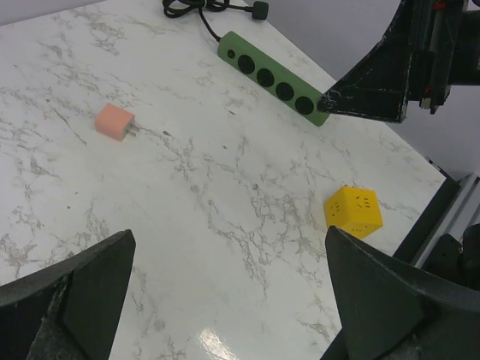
11 centimeters forward along the gripper axis — would that still leave it short of the yellow cube? (yes/no) yes
Which way is the yellow cube from the gripper, left or right? Tell me briefly. Easy: right.
